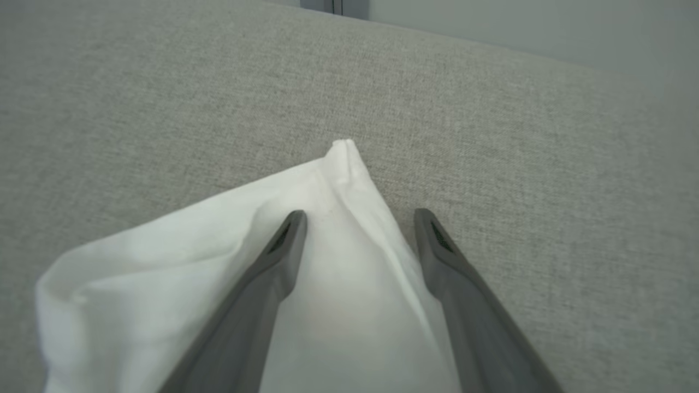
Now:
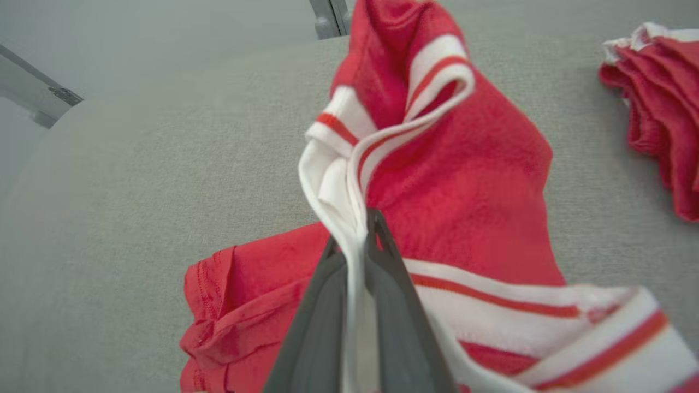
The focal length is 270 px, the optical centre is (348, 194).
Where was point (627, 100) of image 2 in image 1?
out of view
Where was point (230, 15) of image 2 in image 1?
out of view
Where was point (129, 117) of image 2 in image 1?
out of view
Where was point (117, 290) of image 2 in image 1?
out of view
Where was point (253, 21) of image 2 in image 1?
out of view
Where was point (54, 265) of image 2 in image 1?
out of view
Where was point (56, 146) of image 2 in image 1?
out of view
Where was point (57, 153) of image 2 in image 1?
out of view
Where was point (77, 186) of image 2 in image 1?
out of view
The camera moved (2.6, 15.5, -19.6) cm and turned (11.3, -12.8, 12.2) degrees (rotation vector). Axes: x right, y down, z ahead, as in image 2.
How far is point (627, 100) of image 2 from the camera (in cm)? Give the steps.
Match in image 1: out of view, so can't triangulate
Depth by eye ≈ 20.7 cm
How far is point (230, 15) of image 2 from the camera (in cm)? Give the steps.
Match in image 1: out of view, so can't triangulate
Depth by eye ≈ 62.7 cm
